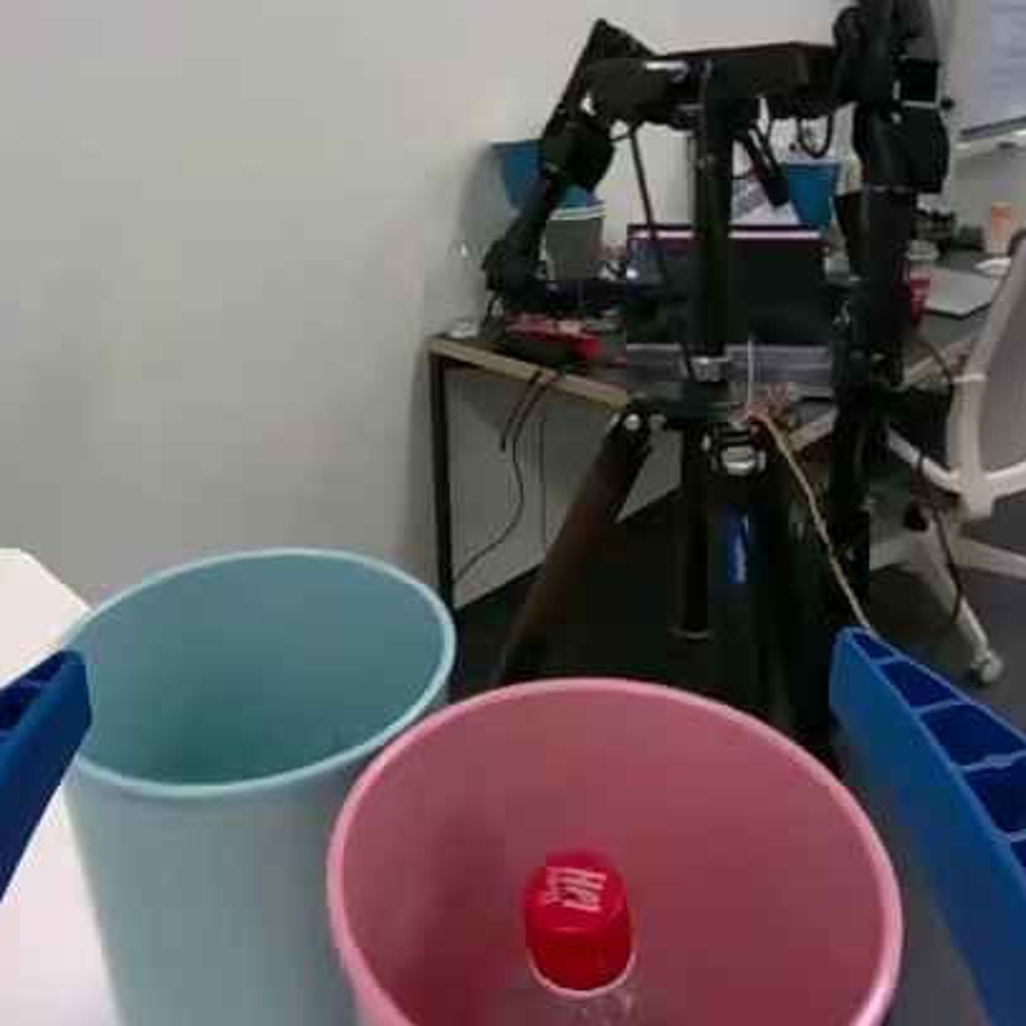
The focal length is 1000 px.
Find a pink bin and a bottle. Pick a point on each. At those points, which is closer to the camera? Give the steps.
Pink bin: pixel (779, 928), depth ≈ 33.2 cm
Bottle: pixel (577, 1014), depth ≈ 26.6 cm
Comparison: 26.6 < 33.2
Answer: bottle
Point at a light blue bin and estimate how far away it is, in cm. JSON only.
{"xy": [211, 693], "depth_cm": 47.8}
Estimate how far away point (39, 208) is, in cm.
142.5
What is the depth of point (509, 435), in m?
2.188
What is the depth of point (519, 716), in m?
0.366
